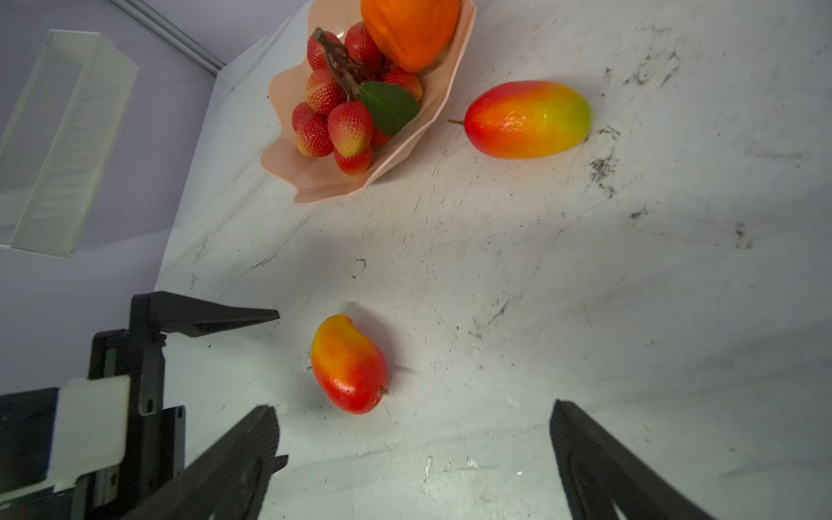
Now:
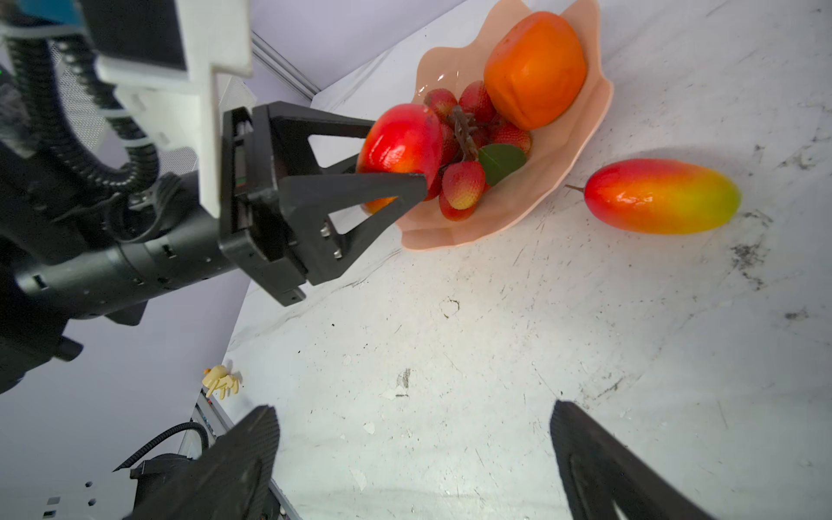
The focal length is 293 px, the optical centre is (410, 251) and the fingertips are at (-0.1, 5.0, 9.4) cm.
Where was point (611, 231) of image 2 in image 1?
[495, 165]
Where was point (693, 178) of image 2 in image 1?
[548, 92]
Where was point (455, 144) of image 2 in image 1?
[339, 89]
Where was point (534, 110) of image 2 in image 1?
[412, 44]
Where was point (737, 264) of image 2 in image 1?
[595, 177]
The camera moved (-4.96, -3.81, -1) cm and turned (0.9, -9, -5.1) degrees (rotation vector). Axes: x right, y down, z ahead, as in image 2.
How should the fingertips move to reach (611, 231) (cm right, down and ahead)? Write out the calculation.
Same point in image 1: (495, 165)
Lens distortion: small
Without the rotation = (495, 165) rotated by (-0.9, 9, 5.1) degrees = (555, 175)
Parallax in x = 555 − 611 = -56 px
Pixels from centre = 555 − 410 = 145 px
Depth = (focal length × move right − pixels from centre × move ahead) ÷ parallax = (293 × (-4.96) − 145 × (-1)) ÷ (-56) = (-1453.28 − (-145)) ÷ (-56) = -1308.28 ÷ (-56) = 23.4 cm
Right of the camera ≈ 16.1 cm
Down from the camera ≈ -1.4 cm
From the fingertips = (right, down, depth) − fingertips = (16.1, -1.4, 23.4) − (-0.1, 5.0, 9.4) = (16.2, -6.4, 14.0) cm
Would closing now pinch that exact spot? no
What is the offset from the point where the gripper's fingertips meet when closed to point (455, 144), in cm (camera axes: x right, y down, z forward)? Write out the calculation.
Same point in image 1: (339, 89)
Lens distortion: small
Without the rotation = (339, 89) rotated by (-0.9, 9, 5.1) degrees = (401, 95)
Parallax in x = 401 − 455 = -54 px
Pixels from centre = 401 − 410 = -9 px
Depth = (focal length × move right − pixels from centre × move ahead) ÷ parallax = (293 × (-4.96) − (-9) × (-1)) ÷ (-54) = (-1453.28 − 9) ÷ (-54) = -1462.28 ÷ (-54) = 27.1 cm
Right of the camera ≈ 4.2 cm
Down from the camera ≈ -9.2 cm
From the fingertips = (right, down, depth) − fingertips = (4.2, -9.2, 27.1) − (-0.1, 5.0, 9.4) = (4.3, -14.2, 17.7) cm
Would closing now pinch that exact spot? no
